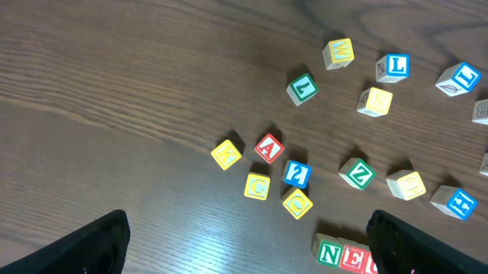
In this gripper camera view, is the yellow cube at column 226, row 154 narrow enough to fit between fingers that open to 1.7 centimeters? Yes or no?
No.
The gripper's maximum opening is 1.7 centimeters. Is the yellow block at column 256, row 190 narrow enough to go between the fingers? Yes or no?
No.
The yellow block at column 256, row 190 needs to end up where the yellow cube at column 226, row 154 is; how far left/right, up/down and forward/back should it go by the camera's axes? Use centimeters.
Left by 4.0 centimeters, then up by 4.7 centimeters, then forward by 0.3 centimeters.
